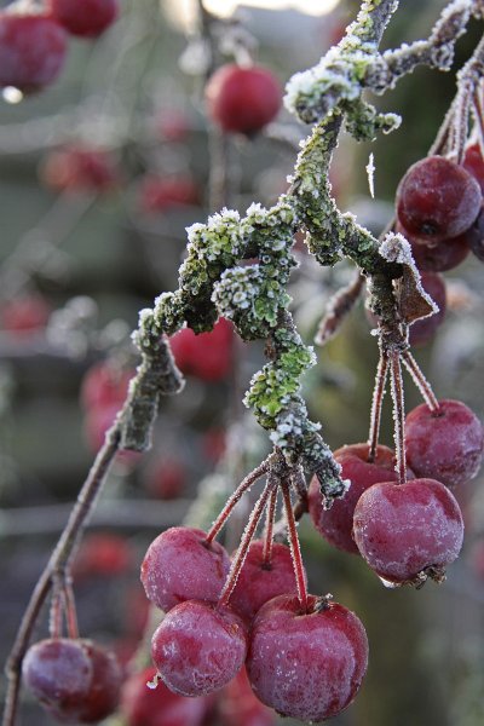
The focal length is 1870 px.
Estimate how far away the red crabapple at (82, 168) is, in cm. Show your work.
Edge pixels: (40, 168), (115, 169)
Real span: about 6.1 cm
Span in the image = sqrt((115 - 40)^2 + (169 - 168)^2) = 75 px
Distance from the camera = focal length * real span / span in the image = 1870 * 6.1 / 75 = 152.1 cm
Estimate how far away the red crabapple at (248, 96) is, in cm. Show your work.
Edge pixels: (206, 100), (281, 100)
Real span: about 2.7 cm
Span in the image = 281 - 206 = 75 px
Distance from the camera = focal length * real span / span in the image = 1870 * 2.7 / 75 = 67.3 cm
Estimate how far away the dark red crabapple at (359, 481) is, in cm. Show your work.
Edge pixels: (382, 445), (329, 543)
Real span: about 2.4 cm
Span in the image = sqrt((382 - 329)^2 + (543 - 445)^2) = 111 px
Distance from the camera = focal length * real span / span in the image = 1870 * 2.4 / 111 = 40.4 cm
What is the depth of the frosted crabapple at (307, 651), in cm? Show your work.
Edge pixels: (309, 595), (308, 722)
Real span: about 2.6 cm
Span in the image = sqrt((309 - 308)^2 + (722 - 595)^2) = 127 px
Distance from the camera = focal length * real span / span in the image = 1870 * 2.6 / 127 = 38.3 cm
